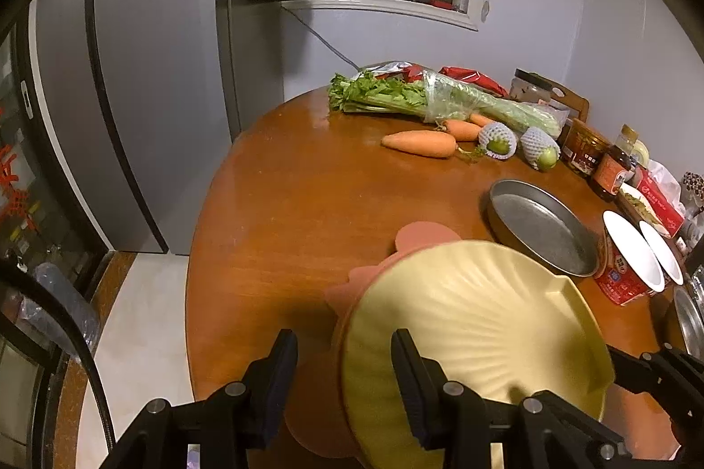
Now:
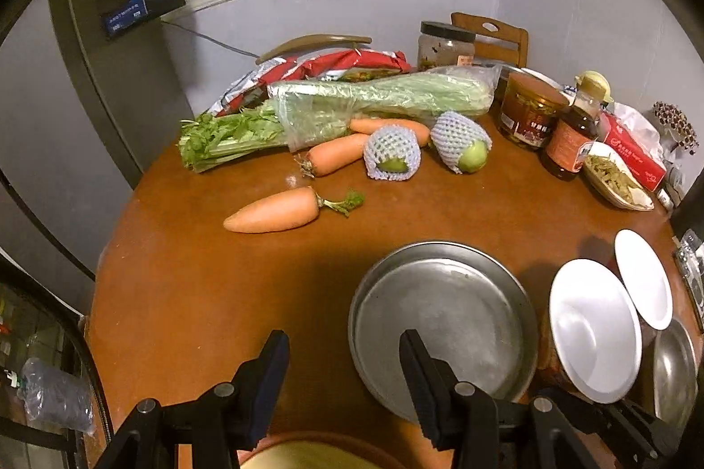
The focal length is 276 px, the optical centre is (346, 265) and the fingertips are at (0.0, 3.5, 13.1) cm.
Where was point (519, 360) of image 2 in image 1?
[585, 267]
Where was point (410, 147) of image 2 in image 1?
[512, 137]
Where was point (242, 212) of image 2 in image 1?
[402, 134]
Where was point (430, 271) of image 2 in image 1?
[527, 204]
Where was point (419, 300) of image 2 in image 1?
[523, 215]
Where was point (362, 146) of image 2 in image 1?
[478, 130]
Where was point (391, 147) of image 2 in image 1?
[501, 133]
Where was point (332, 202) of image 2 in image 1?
[463, 150]
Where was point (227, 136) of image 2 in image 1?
[385, 92]
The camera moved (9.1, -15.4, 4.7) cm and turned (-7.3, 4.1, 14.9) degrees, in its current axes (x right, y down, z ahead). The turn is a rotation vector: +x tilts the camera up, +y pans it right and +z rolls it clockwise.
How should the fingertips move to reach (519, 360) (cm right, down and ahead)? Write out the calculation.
In image 1: (585, 267)
Lens distortion: too large to triangulate
Depth by eye ≈ 16.4 cm
Right of the camera ≈ 12.6 cm
Down from the camera ≈ 7.0 cm
From the fingertips = (right, down, depth) - fingertips = (12.6, 7.0, 16.4) - (0.0, 3.5, 13.1) = (12.6, 3.5, 3.3) cm
If I closed now, would that point be between the fingertips? no
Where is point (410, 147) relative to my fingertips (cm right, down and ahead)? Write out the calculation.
In image 1: (512, 137)
Lens distortion: too large to triangulate
Depth by eye ≈ 24.3 cm
Right of the camera ≈ 6.1 cm
Down from the camera ≈ -11.4 cm
From the fingertips = (right, down, depth) - fingertips = (6.1, -11.4, 24.3) - (0.0, 3.5, 13.1) = (6.1, -14.9, 11.2) cm
If I closed now, would that point be between the fingertips? no
